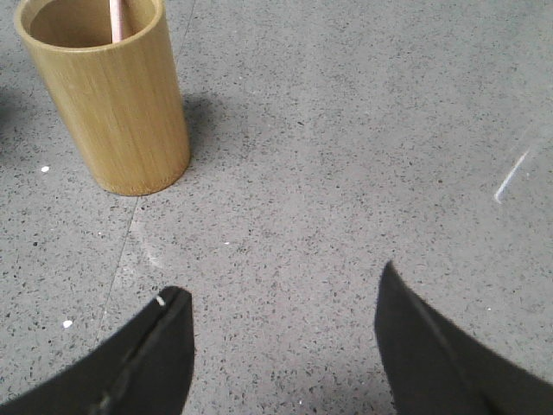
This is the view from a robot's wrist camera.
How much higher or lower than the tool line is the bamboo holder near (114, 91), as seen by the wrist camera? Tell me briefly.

It's 4.2 centimetres up.

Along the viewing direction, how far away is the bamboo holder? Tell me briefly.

It's 24.6 centimetres away.

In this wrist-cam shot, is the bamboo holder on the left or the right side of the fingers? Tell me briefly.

Left, judging by the image.

